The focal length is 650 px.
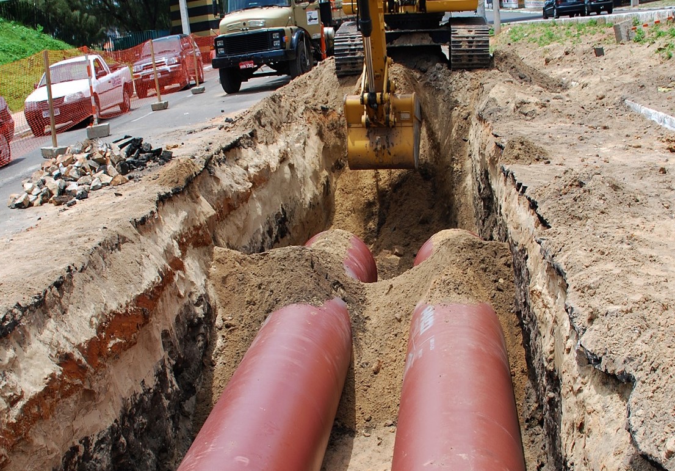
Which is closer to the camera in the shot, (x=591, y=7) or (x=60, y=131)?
(x=60, y=131)

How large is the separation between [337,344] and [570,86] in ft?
29.4

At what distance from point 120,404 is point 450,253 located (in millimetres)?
3056

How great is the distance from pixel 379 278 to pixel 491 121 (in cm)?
246

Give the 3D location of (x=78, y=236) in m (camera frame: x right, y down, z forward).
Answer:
(-2.05, 0.01, 5.12)

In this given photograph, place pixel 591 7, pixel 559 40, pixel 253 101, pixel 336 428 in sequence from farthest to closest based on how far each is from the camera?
pixel 591 7 → pixel 559 40 → pixel 253 101 → pixel 336 428

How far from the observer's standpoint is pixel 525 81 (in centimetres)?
1083

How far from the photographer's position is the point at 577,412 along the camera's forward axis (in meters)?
3.35

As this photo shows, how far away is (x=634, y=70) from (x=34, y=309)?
11.0 m

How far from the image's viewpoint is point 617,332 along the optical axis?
10.2ft

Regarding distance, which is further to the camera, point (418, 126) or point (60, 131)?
point (60, 131)

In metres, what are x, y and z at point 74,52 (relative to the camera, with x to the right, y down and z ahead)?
(-7.11, -4.92, 17.48)

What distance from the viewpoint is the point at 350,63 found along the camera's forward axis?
10.8 m

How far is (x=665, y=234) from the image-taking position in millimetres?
4277

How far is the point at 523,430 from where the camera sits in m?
4.69

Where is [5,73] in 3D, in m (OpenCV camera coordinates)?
(-8.69, -4.23, 16.94)

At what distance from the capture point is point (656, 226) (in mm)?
4430

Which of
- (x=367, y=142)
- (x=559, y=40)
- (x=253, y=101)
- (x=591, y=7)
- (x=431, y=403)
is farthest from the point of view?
(x=591, y=7)

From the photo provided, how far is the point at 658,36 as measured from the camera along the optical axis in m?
13.9

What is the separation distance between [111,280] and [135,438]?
45.1 inches

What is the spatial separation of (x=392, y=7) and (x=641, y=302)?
29.9ft

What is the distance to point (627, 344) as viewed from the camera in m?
2.99
